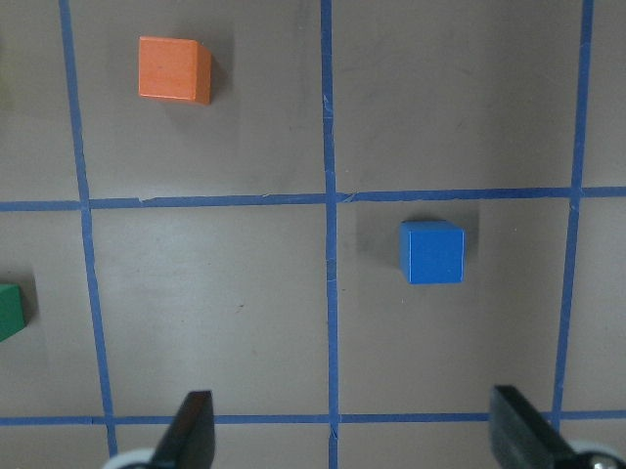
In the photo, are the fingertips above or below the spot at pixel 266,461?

Above

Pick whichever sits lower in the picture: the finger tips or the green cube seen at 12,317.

The finger tips

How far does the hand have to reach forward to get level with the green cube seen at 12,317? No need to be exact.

29 centimeters

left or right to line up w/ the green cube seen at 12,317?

Left

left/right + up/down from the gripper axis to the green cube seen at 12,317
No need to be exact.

32 centimeters left, 5 centimeters down

